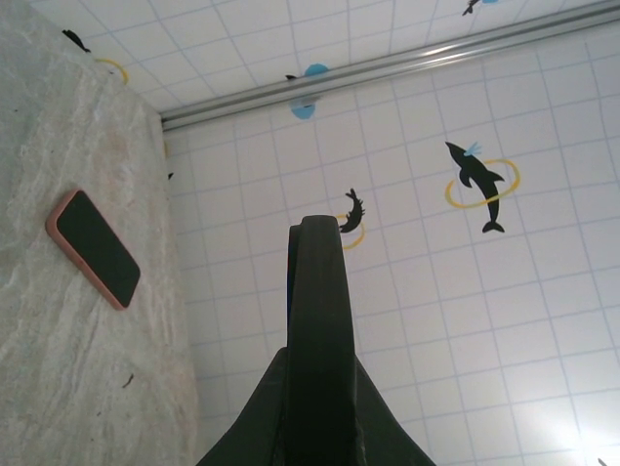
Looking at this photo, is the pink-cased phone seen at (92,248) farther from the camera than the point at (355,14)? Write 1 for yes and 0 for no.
0
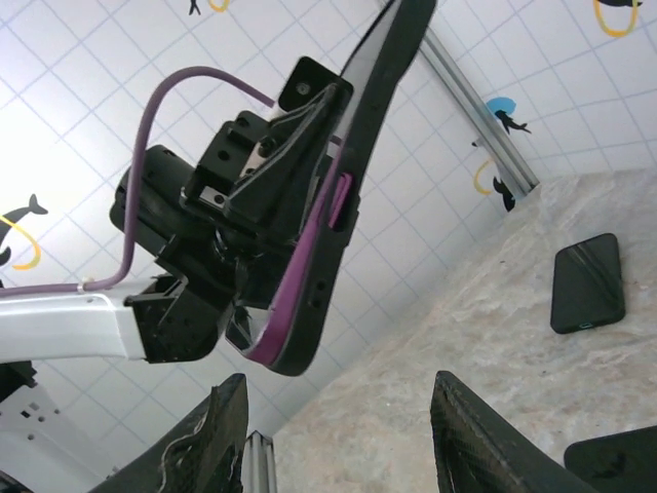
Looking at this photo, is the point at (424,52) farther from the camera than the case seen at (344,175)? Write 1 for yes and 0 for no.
1
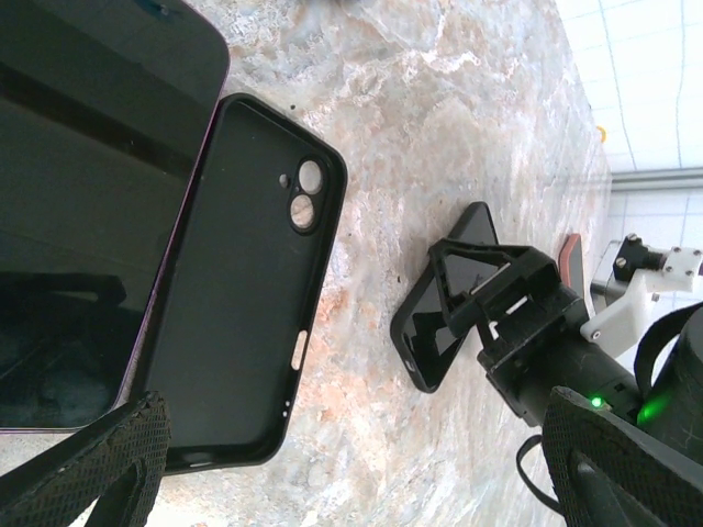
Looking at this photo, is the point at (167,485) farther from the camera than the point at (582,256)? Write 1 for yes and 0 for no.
0
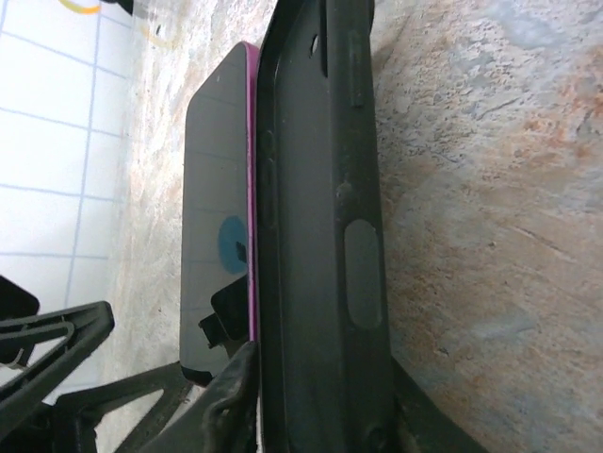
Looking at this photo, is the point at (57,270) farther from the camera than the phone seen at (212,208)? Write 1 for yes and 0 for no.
1
